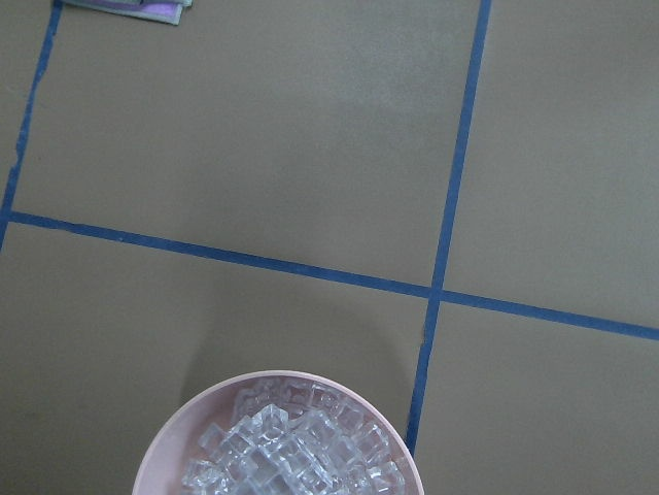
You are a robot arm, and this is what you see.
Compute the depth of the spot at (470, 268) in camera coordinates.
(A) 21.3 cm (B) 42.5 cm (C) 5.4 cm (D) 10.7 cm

(B)

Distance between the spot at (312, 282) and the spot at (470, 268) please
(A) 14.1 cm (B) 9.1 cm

(A)

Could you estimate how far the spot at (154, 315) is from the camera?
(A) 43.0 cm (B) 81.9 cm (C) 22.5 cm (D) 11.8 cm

(A)

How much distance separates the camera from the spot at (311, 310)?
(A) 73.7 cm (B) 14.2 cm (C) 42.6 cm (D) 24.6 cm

(C)

